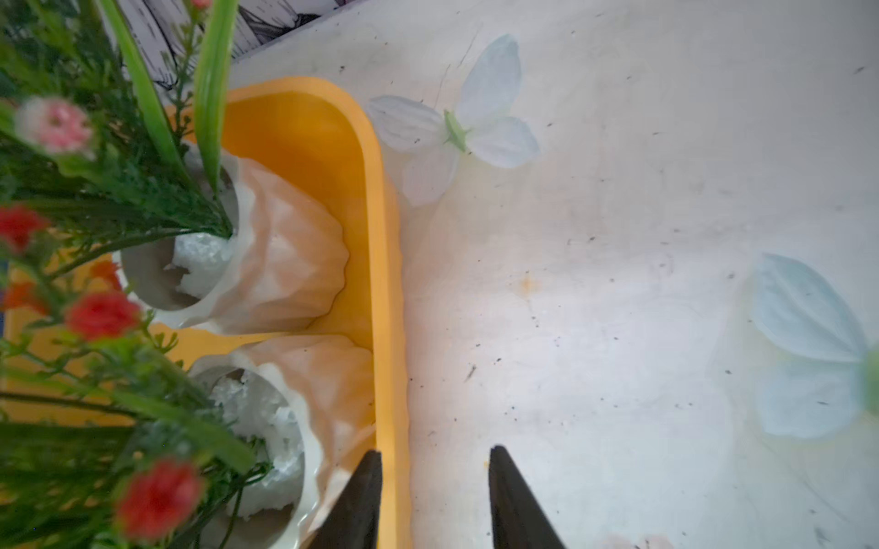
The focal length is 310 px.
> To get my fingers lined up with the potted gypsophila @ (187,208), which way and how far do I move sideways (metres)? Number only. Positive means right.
-0.099
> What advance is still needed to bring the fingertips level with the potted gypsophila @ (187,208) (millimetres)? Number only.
60
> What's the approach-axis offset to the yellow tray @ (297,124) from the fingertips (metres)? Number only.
0.120
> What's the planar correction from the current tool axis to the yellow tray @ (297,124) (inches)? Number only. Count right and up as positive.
-2.9, 3.4
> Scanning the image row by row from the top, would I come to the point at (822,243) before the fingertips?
yes
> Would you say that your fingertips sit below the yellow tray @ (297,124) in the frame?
yes
